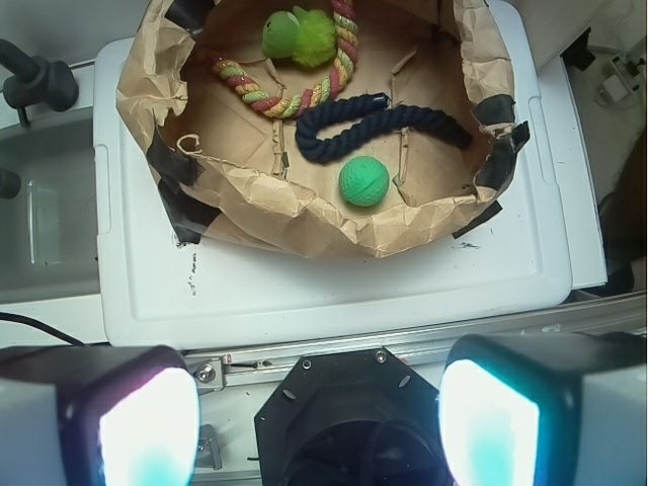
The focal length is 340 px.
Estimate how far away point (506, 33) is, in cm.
30.0
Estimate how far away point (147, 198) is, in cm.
30.0
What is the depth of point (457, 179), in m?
0.29
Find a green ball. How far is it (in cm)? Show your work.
Location: (362, 176)
Edges: (339, 181), (389, 181)
Size in the image = 389 - 339 = 50 px
True size ≈ 4.0 cm
Distance from the camera = focal length * true size / size in the image = 340 * 4.0 / 50 = 27.2 cm
